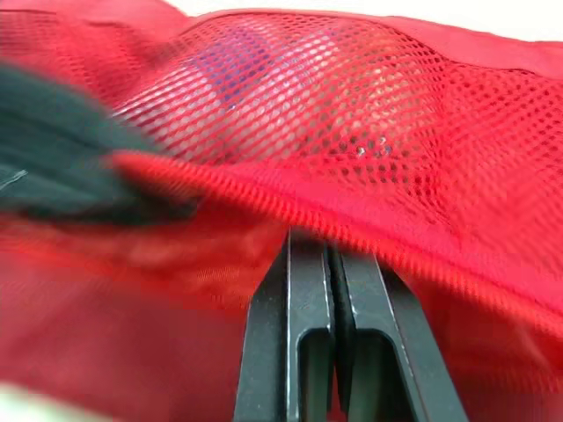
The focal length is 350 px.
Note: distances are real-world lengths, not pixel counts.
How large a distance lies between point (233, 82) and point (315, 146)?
0.119 feet

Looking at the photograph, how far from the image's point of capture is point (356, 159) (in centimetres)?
9.1

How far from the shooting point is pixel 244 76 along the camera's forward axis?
0.108 m

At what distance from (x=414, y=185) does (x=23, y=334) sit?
0.414 feet

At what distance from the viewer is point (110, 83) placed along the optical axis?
12.6 cm

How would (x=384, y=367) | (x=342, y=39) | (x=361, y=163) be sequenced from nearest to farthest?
1. (x=384, y=367)
2. (x=361, y=163)
3. (x=342, y=39)

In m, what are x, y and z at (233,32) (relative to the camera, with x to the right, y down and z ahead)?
(-0.018, -0.065, 0.123)

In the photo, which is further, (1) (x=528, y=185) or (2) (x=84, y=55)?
(2) (x=84, y=55)

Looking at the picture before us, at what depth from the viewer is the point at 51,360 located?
4.05 inches

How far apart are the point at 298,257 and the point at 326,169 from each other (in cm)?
2.9

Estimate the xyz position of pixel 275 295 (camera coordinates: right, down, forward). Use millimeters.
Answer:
(-1, 16, 65)

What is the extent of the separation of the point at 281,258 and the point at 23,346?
0.301 ft

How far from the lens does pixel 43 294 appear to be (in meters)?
0.110

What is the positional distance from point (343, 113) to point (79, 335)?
0.107 metres

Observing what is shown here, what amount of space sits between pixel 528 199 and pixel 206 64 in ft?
0.354

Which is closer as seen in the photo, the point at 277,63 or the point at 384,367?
the point at 384,367

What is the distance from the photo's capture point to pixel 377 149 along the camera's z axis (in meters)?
0.094

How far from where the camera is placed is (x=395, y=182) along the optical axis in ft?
0.297

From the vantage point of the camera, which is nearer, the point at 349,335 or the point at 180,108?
the point at 349,335

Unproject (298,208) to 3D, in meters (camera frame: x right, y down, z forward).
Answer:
(0.003, -0.001, 0.071)

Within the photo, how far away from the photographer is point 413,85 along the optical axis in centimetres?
11.0

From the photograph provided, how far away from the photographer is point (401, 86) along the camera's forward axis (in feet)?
0.357

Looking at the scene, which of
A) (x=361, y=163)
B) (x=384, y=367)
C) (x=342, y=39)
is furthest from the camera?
(x=342, y=39)
